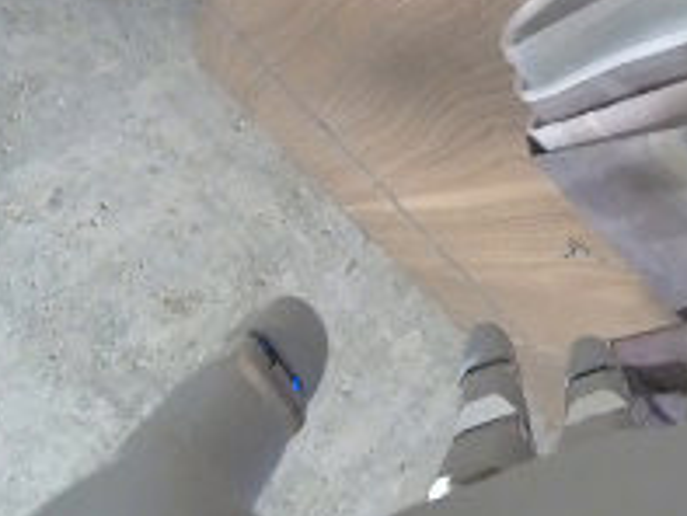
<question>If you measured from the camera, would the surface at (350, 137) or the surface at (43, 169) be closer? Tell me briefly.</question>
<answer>Going with the surface at (350, 137).</answer>
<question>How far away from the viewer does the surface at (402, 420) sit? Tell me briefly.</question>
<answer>Estimated at 96.6 centimeters.</answer>
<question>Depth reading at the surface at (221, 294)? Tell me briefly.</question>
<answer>About 92.4 centimeters.</answer>
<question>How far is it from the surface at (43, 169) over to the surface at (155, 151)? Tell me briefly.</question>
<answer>Somewhere around 11.2 centimeters.</answer>
